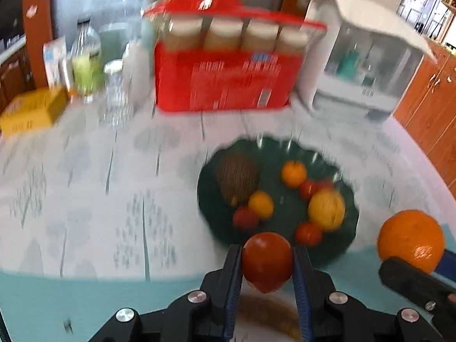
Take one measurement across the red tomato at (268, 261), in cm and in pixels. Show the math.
Real span ≈ 3.1 cm
Edges: (268, 231), (268, 293)
Span in pixels = 293 − 231 = 62 px
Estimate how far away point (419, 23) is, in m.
1.734
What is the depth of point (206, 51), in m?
0.333
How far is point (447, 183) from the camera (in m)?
1.508
